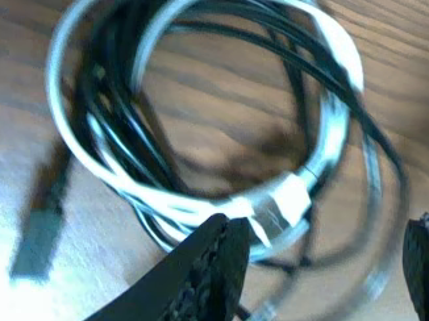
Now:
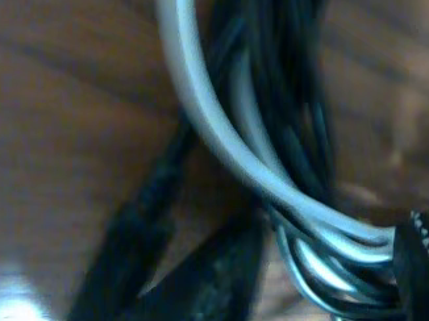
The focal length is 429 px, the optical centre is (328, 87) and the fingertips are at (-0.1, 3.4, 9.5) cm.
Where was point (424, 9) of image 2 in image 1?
[239, 57]
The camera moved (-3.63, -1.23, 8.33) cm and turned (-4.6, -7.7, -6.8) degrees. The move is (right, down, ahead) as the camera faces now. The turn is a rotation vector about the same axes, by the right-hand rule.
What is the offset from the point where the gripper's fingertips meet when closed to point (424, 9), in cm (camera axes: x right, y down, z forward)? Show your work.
Same point in image 1: (239, 57)
Lens distortion: small
With the camera's turn undone = (239, 57) rotated by (4.6, 7.7, 6.8) degrees = (303, 16)
Parallax in x = 303 - 424 = -121 px
Pixels from centre = 303 - 328 = -25 px
Depth = (focal length · move right - pixels from centre · move ahead) / parallax = (429 · (-3.63) - (-25) · 8.33) / (-121) = (-1557.27 - (-208.25)) / (-121) = -1349.02 / (-121) = 11.1 cm
Right of the camera = (x - centre x) · depth / focal length = (424 - 328) · 11.1 / 429 = 2.5 cm
Down from the camera = (y - centre y) · depth / focal length = (9 - 87) · 11.1 / 429 = -2.0 cm
From the fingertips = (right, down, depth) - fingertips = (2.5, -2.0, 11.1) - (-0.1, 3.4, 9.5) = (2.6, -5.4, 1.6) cm
Between the fingers? no
